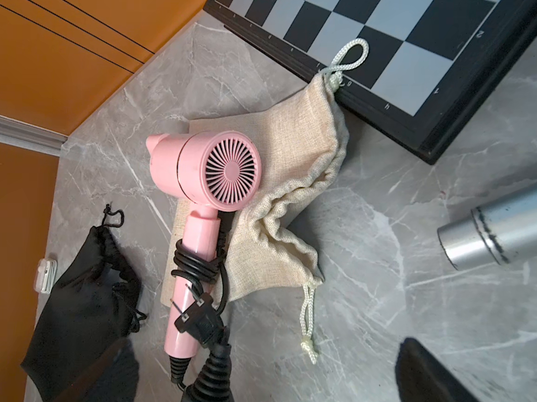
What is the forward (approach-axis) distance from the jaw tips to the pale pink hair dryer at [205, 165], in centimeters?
Roughly 17.0cm ahead of the tips.
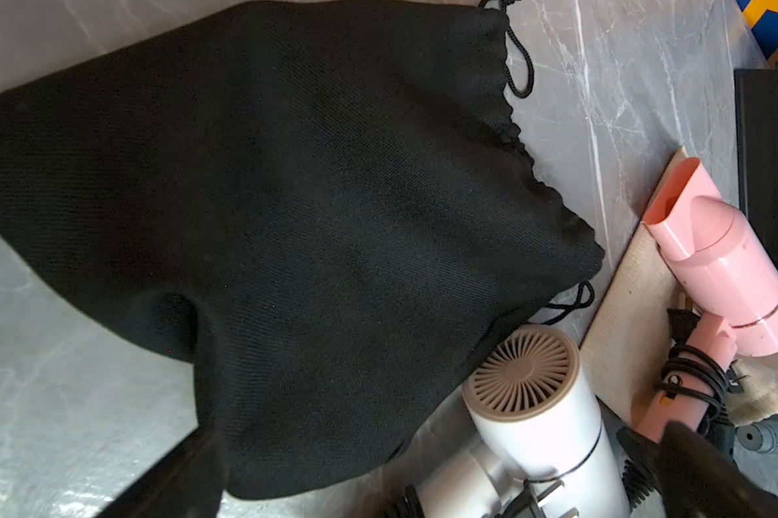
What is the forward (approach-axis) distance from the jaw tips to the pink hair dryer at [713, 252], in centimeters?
Roughly 21.3cm ahead of the tips.
